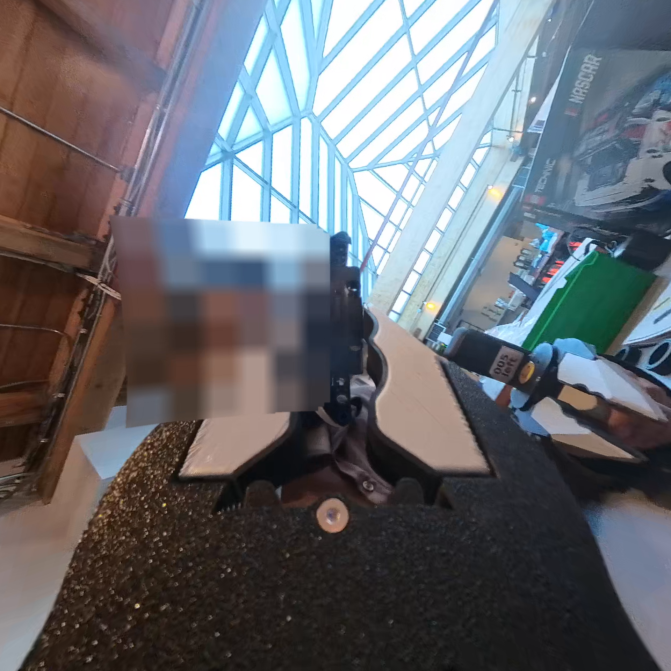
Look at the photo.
(1) The surface at (607,245) is how far from the camera?
Solution: 0.7m
(2) depth from camera for the surface at (77,245)
Solution: 1.8m
(3) Camera-to-surface at (80,248) range?
Solution: 1.9m
(4) In the actual world, the surface at (86,379) is how far from the surface at (80,248)?
Solution: 0.9m
(5) Between the surface at (336,398) and the surface at (96,10), how much farther out is the latter?
Solution: 1.5m
(6) Could you estimate how far the surface at (86,379) is from the camera?
Solution: 2.0m
